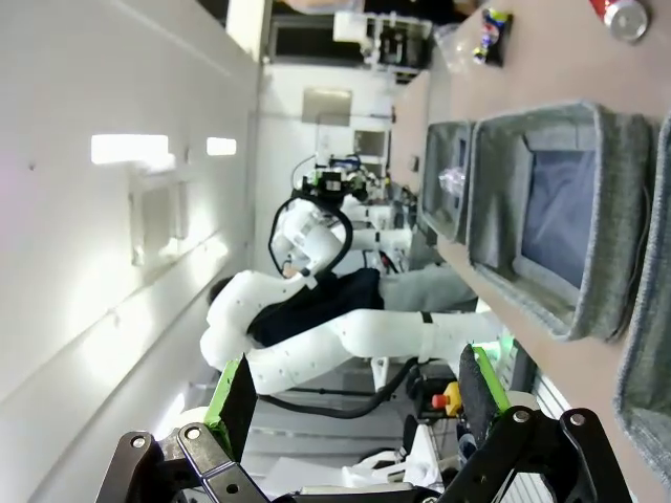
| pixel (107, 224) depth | 2.1 m. |
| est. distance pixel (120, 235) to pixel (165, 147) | 0.9 m. |
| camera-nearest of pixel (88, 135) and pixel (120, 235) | Pixel (88, 135). |
